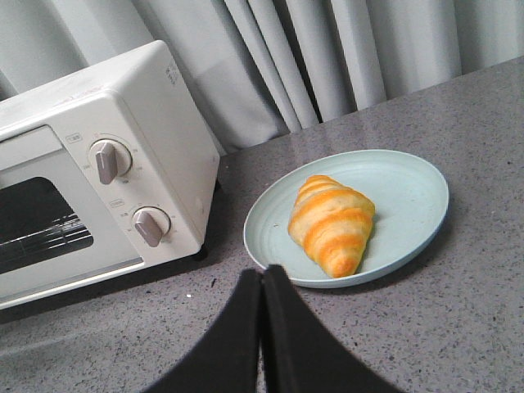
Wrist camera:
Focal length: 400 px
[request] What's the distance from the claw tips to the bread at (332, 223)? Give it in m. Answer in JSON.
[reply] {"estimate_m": 0.245}
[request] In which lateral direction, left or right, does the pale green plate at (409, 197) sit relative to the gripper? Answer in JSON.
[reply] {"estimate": "right"}
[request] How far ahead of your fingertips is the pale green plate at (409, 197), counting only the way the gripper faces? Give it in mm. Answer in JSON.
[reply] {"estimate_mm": 272}
